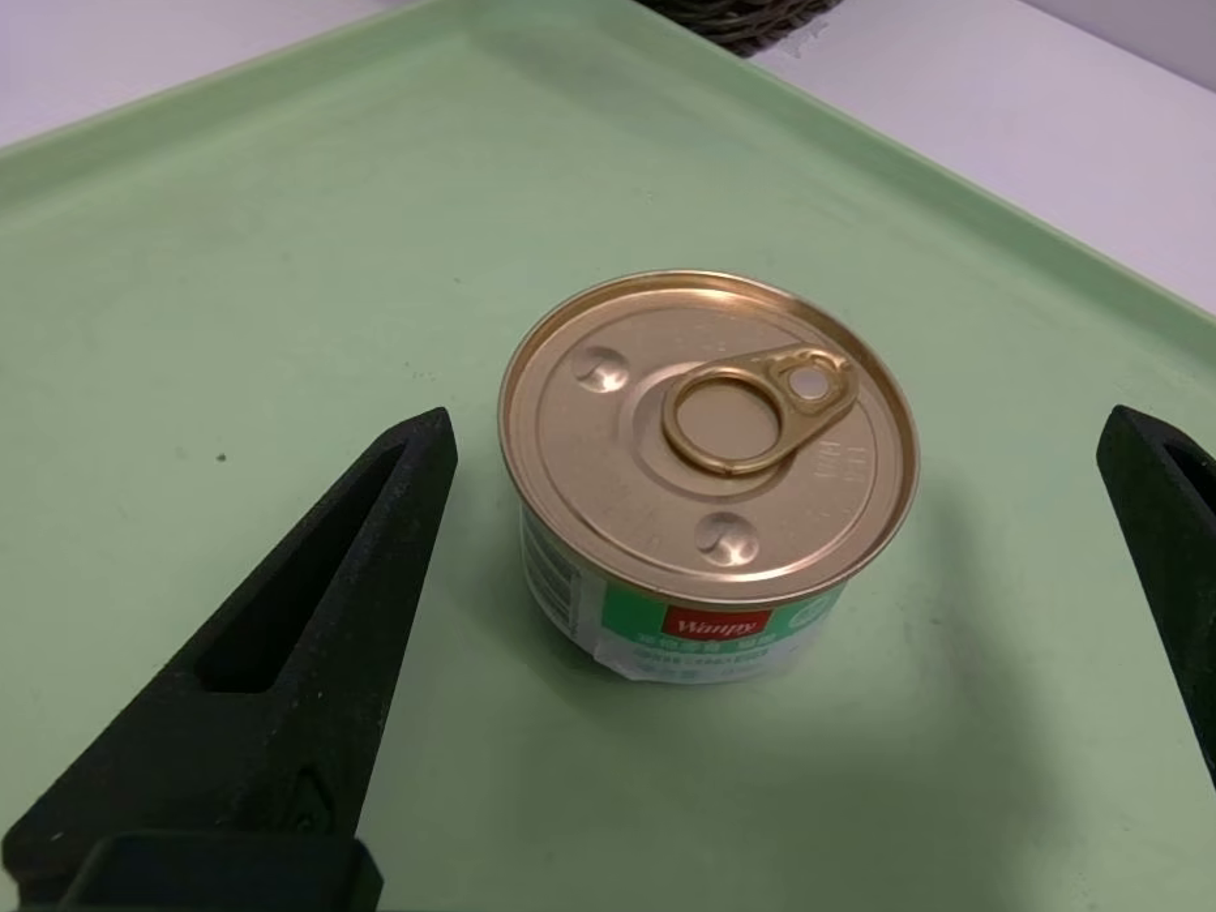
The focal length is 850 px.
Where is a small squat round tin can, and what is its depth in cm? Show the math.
Position in the image: (709, 424)
Endpoints: (676, 270), (753, 675)
Size in pixels = sqrt((753 - 676)^2 + (675 - 270)^2) = 412 px
Physical size: about 7.0 cm
Depth = focal length * physical size / size in pixels = 850 * 7.0 / 412 = 14.4 cm
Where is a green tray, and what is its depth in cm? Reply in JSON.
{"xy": [187, 291], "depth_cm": 17.9}
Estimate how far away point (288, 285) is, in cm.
18.5
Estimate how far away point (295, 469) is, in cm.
15.7
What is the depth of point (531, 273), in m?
0.198
